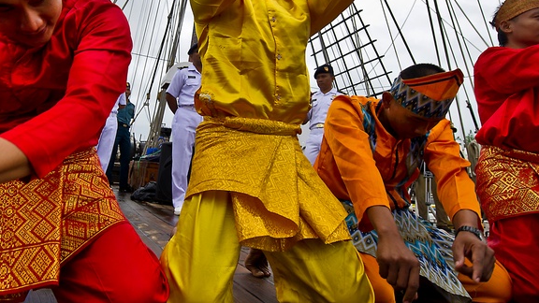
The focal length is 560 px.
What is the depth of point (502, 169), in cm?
170.4
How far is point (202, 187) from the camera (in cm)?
127.3
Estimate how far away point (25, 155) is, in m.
0.775
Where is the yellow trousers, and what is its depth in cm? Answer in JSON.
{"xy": [219, 261], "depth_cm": 121.9}
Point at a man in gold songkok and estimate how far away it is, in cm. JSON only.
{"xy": [277, 94], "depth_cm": 136.2}
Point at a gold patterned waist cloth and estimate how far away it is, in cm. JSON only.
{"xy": [24, 229], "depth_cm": 106.5}
